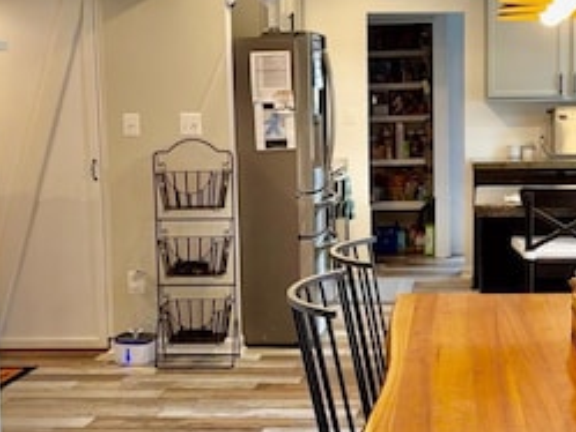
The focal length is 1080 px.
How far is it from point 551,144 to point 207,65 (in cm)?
323

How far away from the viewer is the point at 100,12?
5.81m

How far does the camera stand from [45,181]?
5.93 meters

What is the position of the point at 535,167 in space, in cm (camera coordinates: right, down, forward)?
(170, -34, 784)

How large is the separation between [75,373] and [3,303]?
0.82 meters

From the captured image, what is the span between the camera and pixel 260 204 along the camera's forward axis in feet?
19.5

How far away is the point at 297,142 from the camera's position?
5922 millimetres

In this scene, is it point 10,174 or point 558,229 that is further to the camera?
point 10,174

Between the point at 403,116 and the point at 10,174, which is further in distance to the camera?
the point at 403,116

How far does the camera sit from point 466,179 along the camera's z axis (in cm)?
811

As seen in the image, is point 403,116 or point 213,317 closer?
point 213,317

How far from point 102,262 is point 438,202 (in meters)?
4.11

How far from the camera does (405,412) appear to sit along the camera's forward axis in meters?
2.07

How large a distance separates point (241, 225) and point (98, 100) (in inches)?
41.2

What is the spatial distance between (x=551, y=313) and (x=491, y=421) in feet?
3.77

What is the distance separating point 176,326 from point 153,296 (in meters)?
0.22

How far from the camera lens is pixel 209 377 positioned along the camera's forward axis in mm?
5384

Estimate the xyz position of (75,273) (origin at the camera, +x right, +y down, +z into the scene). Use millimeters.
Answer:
(-1187, 324, 5960)

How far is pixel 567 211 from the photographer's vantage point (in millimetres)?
5221

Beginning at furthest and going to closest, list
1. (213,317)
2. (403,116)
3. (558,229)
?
(403,116), (213,317), (558,229)

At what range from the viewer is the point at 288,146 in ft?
19.4

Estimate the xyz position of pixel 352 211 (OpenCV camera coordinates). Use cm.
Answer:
(45, -3, 789)

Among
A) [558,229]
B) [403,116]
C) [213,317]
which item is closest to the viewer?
[558,229]
